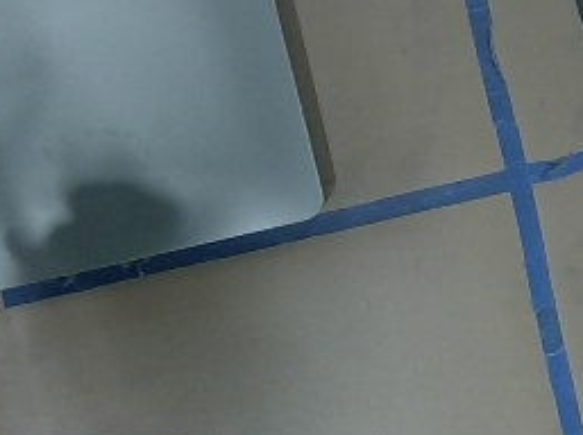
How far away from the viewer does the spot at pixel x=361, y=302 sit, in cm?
49.7 cm
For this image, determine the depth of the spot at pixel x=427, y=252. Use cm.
48.9 cm
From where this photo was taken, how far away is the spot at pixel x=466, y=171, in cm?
48.2 cm
